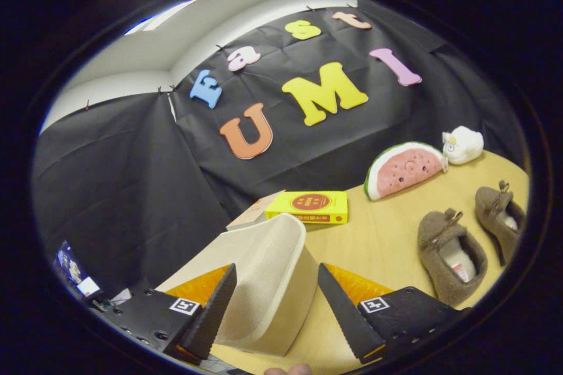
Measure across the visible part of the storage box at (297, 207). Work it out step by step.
True span ~ 25.4 cm
Opposite edges: (267, 207), (347, 207)
Span in the image = 347 - 267 = 80 px
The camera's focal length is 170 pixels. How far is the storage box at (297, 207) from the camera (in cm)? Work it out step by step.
Depth = focal length * true span / span in the image = 170 * 25.4 / 80 = 54.0 cm
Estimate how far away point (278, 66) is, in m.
0.672
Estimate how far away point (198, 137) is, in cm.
98.1
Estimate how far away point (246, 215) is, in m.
0.635
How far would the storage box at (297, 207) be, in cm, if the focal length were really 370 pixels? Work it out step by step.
Depth = focal length * true span / span in the image = 370 * 25.4 / 80 = 117.5 cm
